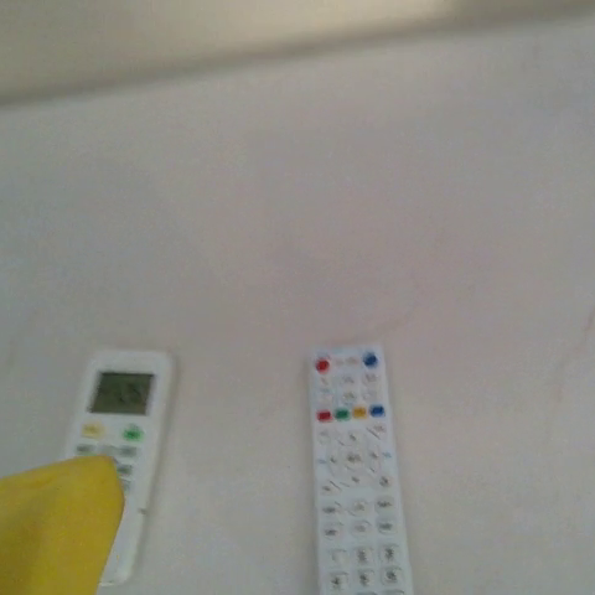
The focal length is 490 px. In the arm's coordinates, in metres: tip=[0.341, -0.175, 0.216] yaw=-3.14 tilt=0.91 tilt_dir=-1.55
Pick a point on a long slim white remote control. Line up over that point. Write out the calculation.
Long slim white remote control: at (355, 477)
Where the gripper would land: (374, 519)
Offset right in the picture ≈ -0.011 m
Offset up in the picture ≈ 0.023 m
Picture right, in the arm's axes = (cos(yaw), sin(yaw)) = (cos(-3.14), sin(-3.14)) = (-1.000, -0.002)
Picture up, in the arm's axes = (-sin(yaw), cos(yaw)) = (0.002, -1.000)
Move = offset right × picture right + offset up × picture up = -0.011 × (-1.000, -0.002) + 0.023 × (0.002, -1.000) = (0.011, -0.023) m
Target = tip + move = (0.341, -0.175) + (0.011, -0.023) = (0.352, -0.198) m
Distance to move = √(0.011² + (-0.023)²) = 0.025 m
Already lined up (within 0.02 m)? 0.025 ≥ 0.02, so no
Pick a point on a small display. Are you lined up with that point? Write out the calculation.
Small display: at (123, 393)
Where the gripper would land: (374, 519)
Offset right in the picture ≈ -0.163 m
Offset up in the picture ≈ 0.075 m
Picture right, in the arm's axes = (cos(yaw), sin(yaw)) = (cos(-3.14), sin(-3.14)) = (-1.000, -0.002)
Picture up, in the arm's axes = (-sin(yaw), cos(yaw)) = (0.002, -1.000)
Move = offset right × picture right + offset up × picture up = -0.163 × (-1.000, -0.002) + 0.075 × (0.002, -1.000) = (0.163, -0.075) m
Target = tip + move = (0.341, -0.175) + (0.163, -0.075) = (0.504, -0.250) m
Distance to move = √(0.163² + (-0.075)²) = 0.179 m
Lined up (within 0.02 m)? 0.179 ≥ 0.02, so no
